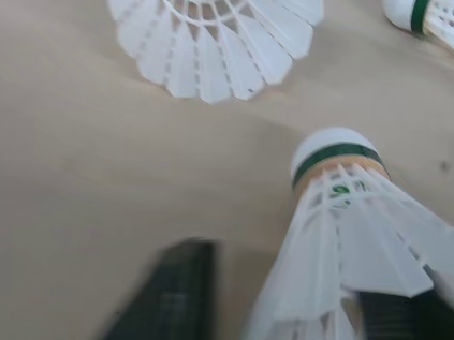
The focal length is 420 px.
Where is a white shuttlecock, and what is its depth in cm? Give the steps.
Position in the image: (214, 24)
Edge pixels: (118, 27), (311, 27)
Size in the image = 311 − 118 = 193 px
Real size ≈ 6.3 cm
Depth = focal length × real size ÷ size in the image = 420 × 6.3 ÷ 193 = 13.7 cm
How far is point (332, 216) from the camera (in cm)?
9.7
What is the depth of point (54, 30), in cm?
14.8
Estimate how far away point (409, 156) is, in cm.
13.7
